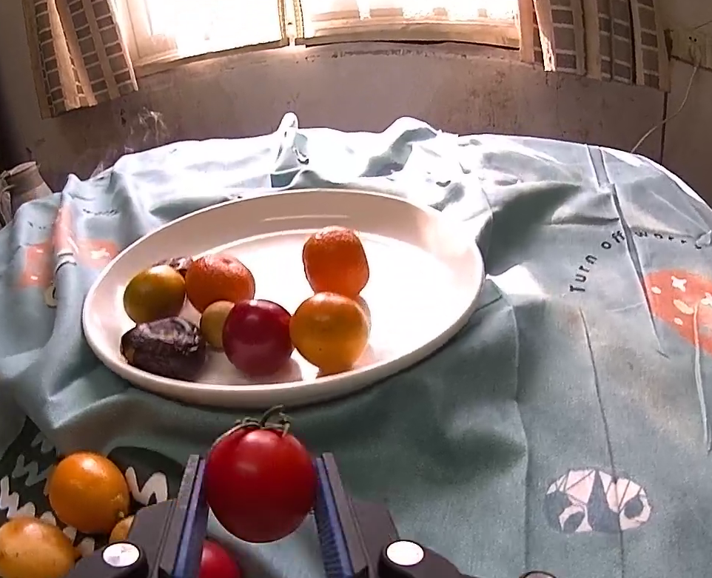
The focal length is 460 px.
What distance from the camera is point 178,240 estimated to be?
0.349 meters

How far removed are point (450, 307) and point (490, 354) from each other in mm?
39

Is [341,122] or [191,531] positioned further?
[341,122]

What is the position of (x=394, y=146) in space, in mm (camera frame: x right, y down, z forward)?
(53, -178, 548)

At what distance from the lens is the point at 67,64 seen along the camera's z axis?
2.954 feet

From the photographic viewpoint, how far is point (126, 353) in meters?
0.204

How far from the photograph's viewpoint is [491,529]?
0.508 feet

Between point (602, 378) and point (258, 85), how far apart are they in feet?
3.620

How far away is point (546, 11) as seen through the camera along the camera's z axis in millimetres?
681

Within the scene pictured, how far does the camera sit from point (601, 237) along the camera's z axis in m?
0.338

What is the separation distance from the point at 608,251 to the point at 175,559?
0.362 metres

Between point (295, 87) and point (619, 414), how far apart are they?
1.077 meters

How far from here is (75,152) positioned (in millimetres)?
1259

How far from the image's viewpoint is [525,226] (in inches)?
13.83

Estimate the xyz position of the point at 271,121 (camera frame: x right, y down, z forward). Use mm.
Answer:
(-202, -443, 1124)

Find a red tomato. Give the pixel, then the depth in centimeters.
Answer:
[260, 482], 9.7 centimeters

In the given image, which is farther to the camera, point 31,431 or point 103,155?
point 103,155
